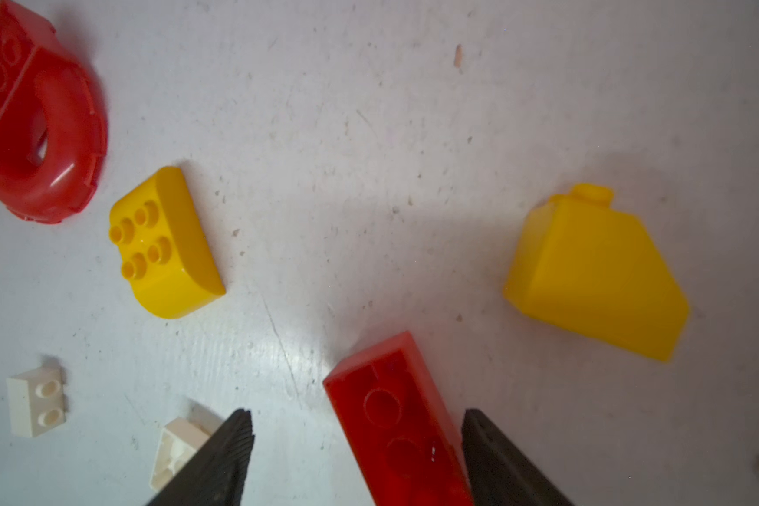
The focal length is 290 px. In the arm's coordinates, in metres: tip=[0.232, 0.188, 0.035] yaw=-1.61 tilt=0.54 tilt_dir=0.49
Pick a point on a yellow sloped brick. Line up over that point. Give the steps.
Yellow sloped brick: at (593, 274)
Spot straight below the gripper: (361, 417)
Gap right in the image ≈ 0.062 m
Gap up in the image ≈ 0.047 m
Image right, in the arm's axes = (cos(yaw), sin(yaw)) = (cos(-1.61), sin(-1.61)) = (-0.039, -0.999)
Image up, in the arm's axes = (-sin(yaw), cos(yaw)) = (0.999, -0.039)
Move = gap right × image right + gap up × image up = 0.062 × (-0.039, -0.999) + 0.047 × (0.999, -0.039) = (0.045, -0.064) m
New position = tip + move = (0.232, 0.188) + (0.045, -0.064) = (0.277, 0.124) m
Length of the move = √(0.045² + (-0.064)²) = 0.078 m
Lined up before the move (within 0.02 m)? 0.078 ≥ 0.02, so no
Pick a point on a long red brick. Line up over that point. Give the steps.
Long red brick: at (399, 428)
Spot straight below the gripper: (361, 417)
Gap right in the image ≈ 0.013 m
Gap up in the image ≈ -0.002 m
Image right, in the arm's axes = (cos(yaw), sin(yaw)) = (cos(-1.61), sin(-1.61)) = (-0.039, -0.999)
Image up, in the arm's axes = (-sin(yaw), cos(yaw)) = (0.999, -0.039)
Move = gap right × image right + gap up × image up = 0.013 × (-0.039, -0.999) + (-0.002) × (0.999, -0.039) = (-0.003, -0.013) m
New position = tip + move = (0.232, 0.188) + (-0.003, -0.013) = (0.229, 0.175) m
Length of the move = √((-0.003)² + (-0.013)²) = 0.013 m
Lined up before the move (within 0.02 m)? 0.013 < 0.02, so yes
